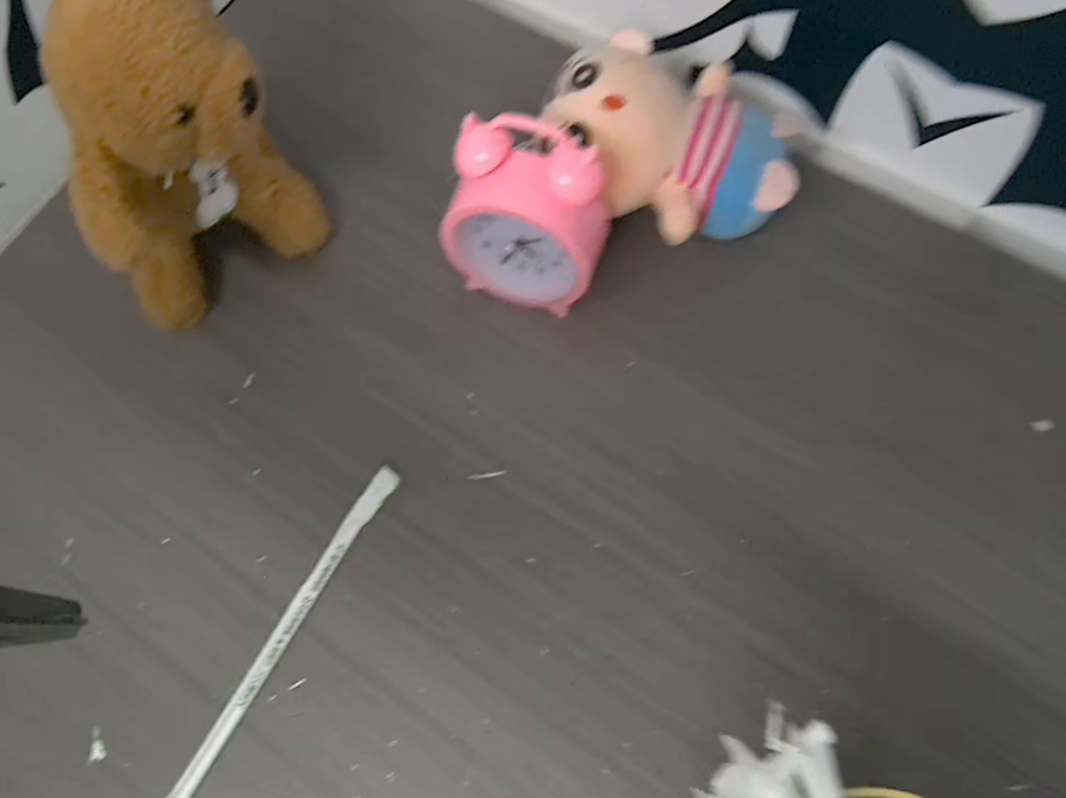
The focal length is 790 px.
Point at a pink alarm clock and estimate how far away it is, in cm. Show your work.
Pixel: (523, 226)
Edges: (502, 299), (549, 124)
Span in the image = √((549 - 502)² + (299 - 124)²) = 181 px
Physical span ≈ 12.0 cm
Depth = focal length × physical span / span in the image = 790 × 12.0 / 181 = 52.4 cm
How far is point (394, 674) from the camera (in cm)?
48.4
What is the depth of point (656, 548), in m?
0.496
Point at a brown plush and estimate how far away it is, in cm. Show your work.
Pixel: (148, 70)
Edges: (70, 172), (257, 80)
Span in the image = √((257 - 70)² + (172 - 80)²) = 208 px
Physical span ≈ 11.6 cm
Depth = focal length × physical span / span in the image = 790 × 11.6 / 208 = 44.1 cm
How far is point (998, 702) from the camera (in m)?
0.447
